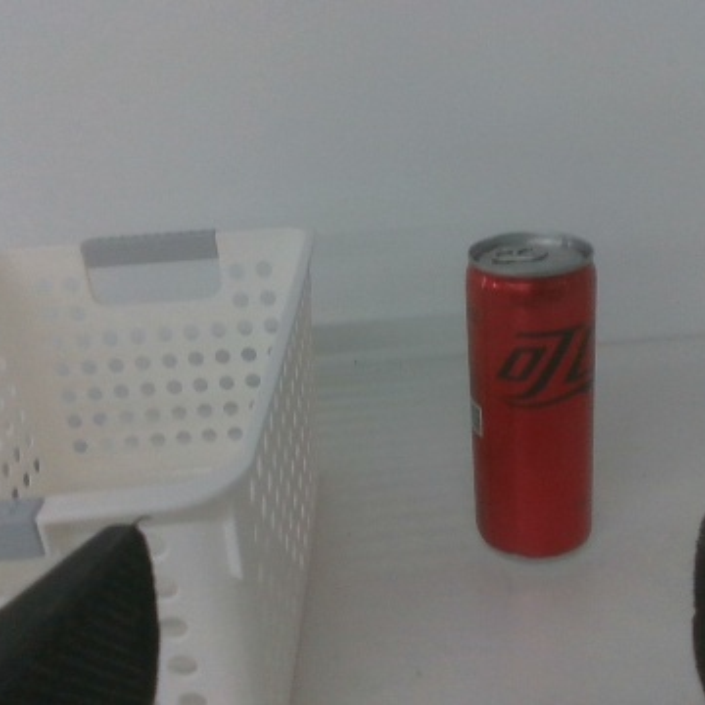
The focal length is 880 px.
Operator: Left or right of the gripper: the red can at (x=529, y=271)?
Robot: right
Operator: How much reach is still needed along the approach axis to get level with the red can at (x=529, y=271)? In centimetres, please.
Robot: ~24.5 cm
